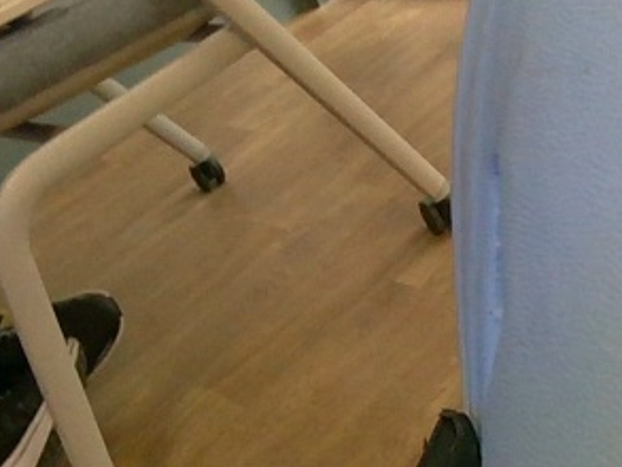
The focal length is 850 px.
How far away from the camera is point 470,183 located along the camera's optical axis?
0.084 m

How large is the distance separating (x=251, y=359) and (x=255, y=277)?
0.547 ft

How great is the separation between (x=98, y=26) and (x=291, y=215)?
19.96 inches

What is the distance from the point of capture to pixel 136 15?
0.776 m

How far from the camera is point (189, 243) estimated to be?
1.259m

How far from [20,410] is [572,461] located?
864mm

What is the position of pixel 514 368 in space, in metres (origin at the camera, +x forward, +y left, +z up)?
(0.073, -0.018, -0.012)

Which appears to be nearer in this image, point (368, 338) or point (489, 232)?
point (489, 232)

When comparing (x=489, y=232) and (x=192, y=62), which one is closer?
(x=489, y=232)

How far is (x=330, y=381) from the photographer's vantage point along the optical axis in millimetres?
902

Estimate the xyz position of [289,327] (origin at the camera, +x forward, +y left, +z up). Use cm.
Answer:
(100.5, 2.3, -11.1)

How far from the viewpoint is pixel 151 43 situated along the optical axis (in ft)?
2.581

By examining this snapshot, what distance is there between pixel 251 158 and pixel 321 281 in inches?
17.15

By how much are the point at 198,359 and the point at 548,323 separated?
3.182ft

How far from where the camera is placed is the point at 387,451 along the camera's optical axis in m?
0.783

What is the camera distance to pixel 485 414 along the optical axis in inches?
2.99

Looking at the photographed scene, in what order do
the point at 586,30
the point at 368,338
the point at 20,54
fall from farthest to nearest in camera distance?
the point at 368,338 > the point at 20,54 > the point at 586,30

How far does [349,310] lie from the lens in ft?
3.248

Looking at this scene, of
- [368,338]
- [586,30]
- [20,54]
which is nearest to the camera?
[586,30]

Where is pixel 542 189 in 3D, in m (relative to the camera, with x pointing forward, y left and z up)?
(0.072, -0.020, 0.004)

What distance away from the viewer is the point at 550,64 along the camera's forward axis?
0.074 m
